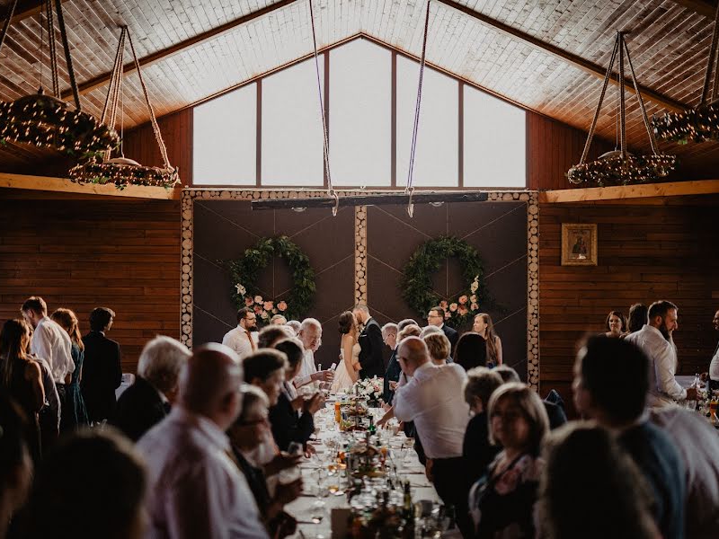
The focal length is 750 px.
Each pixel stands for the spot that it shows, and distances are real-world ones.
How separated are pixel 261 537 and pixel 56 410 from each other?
4.85 meters

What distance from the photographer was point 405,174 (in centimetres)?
1201

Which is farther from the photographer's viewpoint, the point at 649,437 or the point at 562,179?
the point at 562,179

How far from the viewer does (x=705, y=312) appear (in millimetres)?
11665

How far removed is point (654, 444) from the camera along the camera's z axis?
207 centimetres

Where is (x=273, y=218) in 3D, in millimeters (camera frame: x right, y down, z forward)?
(-1360, -805, 11844)

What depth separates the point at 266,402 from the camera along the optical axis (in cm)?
318

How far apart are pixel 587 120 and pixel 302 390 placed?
7068 millimetres

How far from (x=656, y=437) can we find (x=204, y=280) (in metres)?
10.2

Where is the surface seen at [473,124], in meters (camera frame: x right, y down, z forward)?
(1.82, -2.32, 11.93)

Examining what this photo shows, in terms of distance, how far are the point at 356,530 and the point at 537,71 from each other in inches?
340

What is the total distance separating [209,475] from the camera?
1.98 metres

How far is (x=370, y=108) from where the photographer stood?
39.2ft

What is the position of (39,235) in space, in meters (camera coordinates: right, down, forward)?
(-4.95, -0.52, 11.58)

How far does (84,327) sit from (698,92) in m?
9.26

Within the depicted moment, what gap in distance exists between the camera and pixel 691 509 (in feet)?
8.40

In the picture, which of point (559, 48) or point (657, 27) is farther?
point (559, 48)

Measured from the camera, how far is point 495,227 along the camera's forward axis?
39.1ft

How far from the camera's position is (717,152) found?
1016 centimetres

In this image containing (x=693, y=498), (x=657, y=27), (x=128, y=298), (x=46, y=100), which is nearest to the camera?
(x=693, y=498)

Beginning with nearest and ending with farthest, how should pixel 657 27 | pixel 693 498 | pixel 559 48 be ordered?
1. pixel 693 498
2. pixel 657 27
3. pixel 559 48

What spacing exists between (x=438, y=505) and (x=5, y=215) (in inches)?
404
